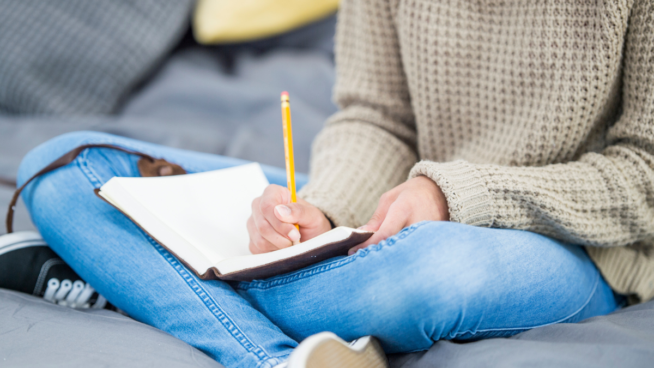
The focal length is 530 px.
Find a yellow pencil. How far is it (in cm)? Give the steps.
Location: (289, 150)
Endpoints: (284, 91), (295, 243)
Span in the image = √((295 − 284)² + (243 − 91)²) = 152 px
Actual span ≈ 15.8 cm
Distance from the camera = focal length × actual span ÷ span in the image = 530 × 15.8 ÷ 152 = 55.1 cm
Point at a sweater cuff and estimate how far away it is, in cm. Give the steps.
Location: (460, 191)
Endpoints: (422, 160), (493, 221)
Span in the image = √((493 − 422)² + (221 − 160)²) = 94 px
Actual span ≈ 9.3 cm
Distance from the camera = focal length × actual span ÷ span in the image = 530 × 9.3 ÷ 94 = 52.4 cm
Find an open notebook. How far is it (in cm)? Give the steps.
Location: (216, 222)
Endpoints: (97, 191), (346, 253)
Span in the image = √((346 − 97)² + (253 − 191)²) = 257 px
Actual span ≈ 26.7 cm
Distance from the camera = focal length × actual span ÷ span in the image = 530 × 26.7 ÷ 257 = 55.1 cm
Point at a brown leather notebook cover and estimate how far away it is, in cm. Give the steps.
Location: (277, 264)
Endpoints: (96, 193), (365, 240)
Span in the image = √((365 − 96)² + (240 − 193)²) = 273 px
Actual span ≈ 25.3 cm
Distance from the camera = focal length × actual span ÷ span in the image = 530 × 25.3 ÷ 273 = 49.1 cm
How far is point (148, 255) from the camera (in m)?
0.543
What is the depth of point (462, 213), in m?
0.521
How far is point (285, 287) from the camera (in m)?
0.513
